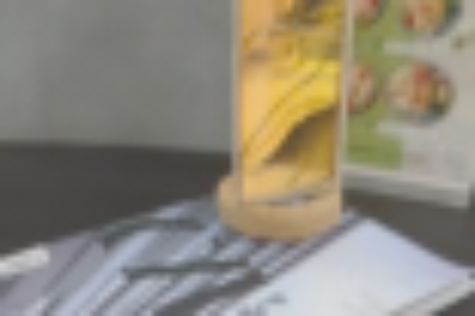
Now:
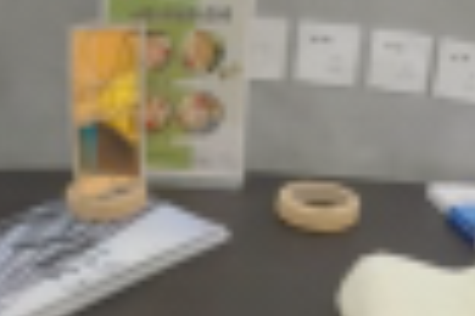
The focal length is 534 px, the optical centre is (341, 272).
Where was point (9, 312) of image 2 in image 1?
out of view
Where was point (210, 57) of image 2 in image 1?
[439, 15]
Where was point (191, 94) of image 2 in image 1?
[410, 64]
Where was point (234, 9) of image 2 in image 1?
out of view
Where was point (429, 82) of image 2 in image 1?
out of view
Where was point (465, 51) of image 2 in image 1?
out of view
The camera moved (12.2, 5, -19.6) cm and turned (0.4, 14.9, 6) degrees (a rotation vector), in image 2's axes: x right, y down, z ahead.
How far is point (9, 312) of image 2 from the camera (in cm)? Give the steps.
Same point in image 1: out of view, so can't triangulate
Depth ≈ 40.4 cm
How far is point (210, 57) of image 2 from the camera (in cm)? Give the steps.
Same point in image 1: (439, 15)
Lens distortion: too large to triangulate
Depth ≈ 64.8 cm
